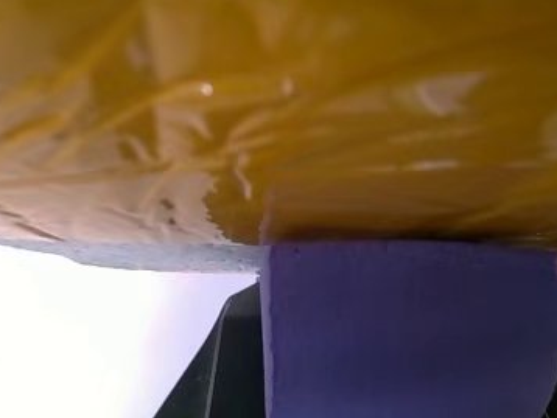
Q1. how much further is the point at column 249, row 348 than the point at column 234, row 90 from the cam
A1. The extra depth of the point at column 249, row 348 over the point at column 234, row 90 is 26 mm.

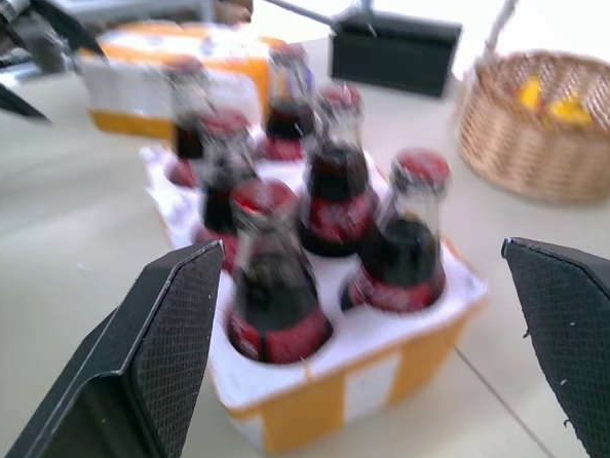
Q2. how much further is the point at column 423, row 272 than the point at column 239, row 215 from the cam
A2. The extra depth of the point at column 423, row 272 over the point at column 239, row 215 is 45 mm.

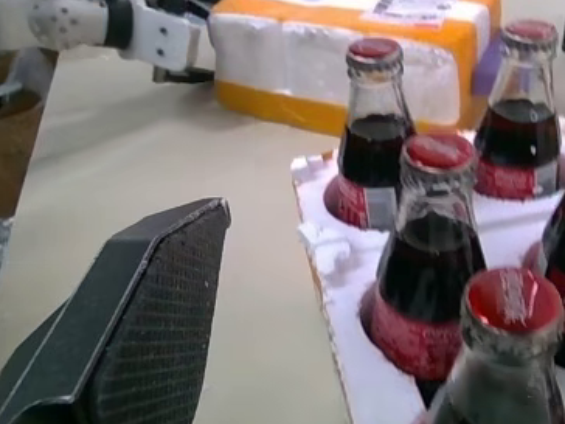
Q3. how much further is the point at column 360, row 423 than the bottles at pixel column 509, row 323 from the cam
A3. The extra depth of the point at column 360, row 423 over the bottles at pixel column 509, row 323 is 82 mm.

